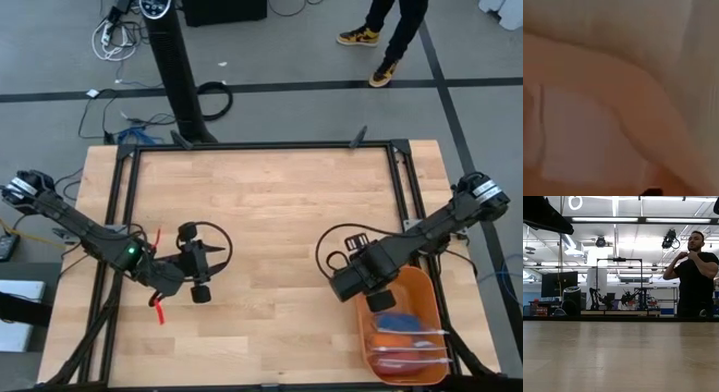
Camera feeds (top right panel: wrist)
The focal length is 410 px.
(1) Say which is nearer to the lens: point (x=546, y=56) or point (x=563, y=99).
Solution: point (x=546, y=56)
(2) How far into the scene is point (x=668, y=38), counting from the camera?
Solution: 193mm
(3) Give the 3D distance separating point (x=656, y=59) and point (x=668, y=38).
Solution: 12mm
